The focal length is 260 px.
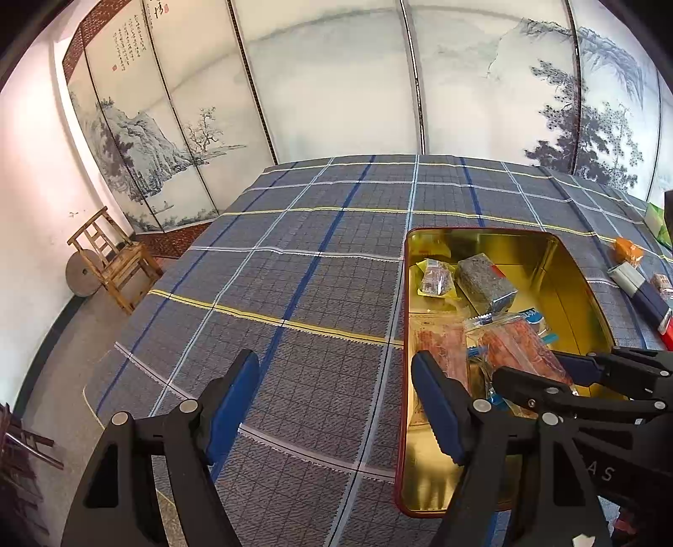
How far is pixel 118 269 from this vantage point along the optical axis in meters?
1.225

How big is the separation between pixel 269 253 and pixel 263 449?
241 mm

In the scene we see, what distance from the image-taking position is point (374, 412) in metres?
0.171

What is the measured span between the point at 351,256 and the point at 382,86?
55.4 cm

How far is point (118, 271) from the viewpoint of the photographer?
1.227m

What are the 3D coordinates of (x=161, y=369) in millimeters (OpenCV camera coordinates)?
(-192, 91, 229)

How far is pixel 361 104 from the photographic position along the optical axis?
0.583 metres

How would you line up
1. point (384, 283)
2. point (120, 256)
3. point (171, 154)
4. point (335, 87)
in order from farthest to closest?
point (120, 256) → point (171, 154) → point (335, 87) → point (384, 283)

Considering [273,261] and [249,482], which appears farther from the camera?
[273,261]

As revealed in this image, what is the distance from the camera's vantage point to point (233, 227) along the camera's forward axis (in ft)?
1.369

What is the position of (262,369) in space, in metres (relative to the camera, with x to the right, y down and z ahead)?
(-0.063, 0.072, 0.213)

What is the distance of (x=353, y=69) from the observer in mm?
508

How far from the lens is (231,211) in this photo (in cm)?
47.1

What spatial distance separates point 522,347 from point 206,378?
0.858 feet

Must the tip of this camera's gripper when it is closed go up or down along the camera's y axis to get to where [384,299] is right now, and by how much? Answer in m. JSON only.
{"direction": "up", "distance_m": 0.023}

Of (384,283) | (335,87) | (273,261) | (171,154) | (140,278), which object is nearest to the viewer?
(384,283)

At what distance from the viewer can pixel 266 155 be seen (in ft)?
2.599

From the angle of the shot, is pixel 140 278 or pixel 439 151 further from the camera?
pixel 140 278

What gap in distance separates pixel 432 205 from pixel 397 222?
0.072m

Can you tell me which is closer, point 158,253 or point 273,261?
point 273,261

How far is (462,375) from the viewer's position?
0.156 m

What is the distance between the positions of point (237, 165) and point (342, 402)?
0.966m

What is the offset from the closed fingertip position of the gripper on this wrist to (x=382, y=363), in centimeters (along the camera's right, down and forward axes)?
(3.8, 2.7, 6.8)

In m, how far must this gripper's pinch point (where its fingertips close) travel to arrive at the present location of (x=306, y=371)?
0.086

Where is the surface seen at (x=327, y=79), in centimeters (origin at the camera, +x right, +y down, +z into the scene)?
(-2.0, -57.0, 54.5)

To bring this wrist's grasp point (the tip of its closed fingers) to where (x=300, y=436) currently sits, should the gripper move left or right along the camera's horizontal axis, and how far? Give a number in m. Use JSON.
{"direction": "left", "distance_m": 0.025}

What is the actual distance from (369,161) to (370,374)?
477 millimetres
